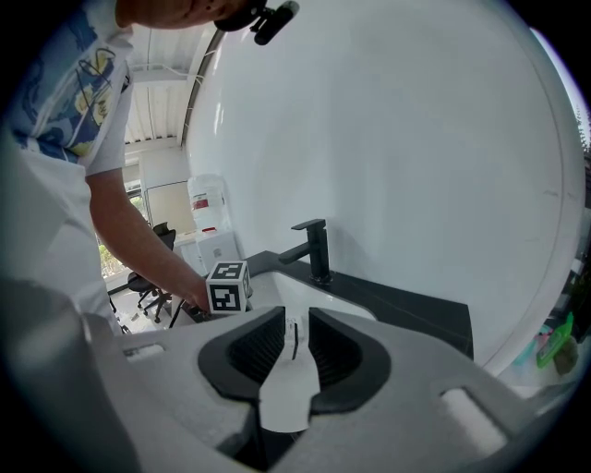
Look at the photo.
Estimate how far from the lens the point at (272, 165) is. No need to be exact. Tell me briefly.
Roughly 52 cm.
which one is more distant the point at (285, 287) or the point at (238, 150)
Tell me briefly.
It's the point at (238, 150).
I'd like the distance from the camera to the point at (216, 302). No need to be exact. Tell me briefly.
21 cm, roughly.
Would you say the point at (414, 293) is behind the point at (203, 173), depth-wise, from the camera's view? Write 1 for yes and 0 for no.
0
Compute the depth of the point at (389, 180) in camera coordinates. No need to be exact. Tell me briefly.
The depth is 27 cm.
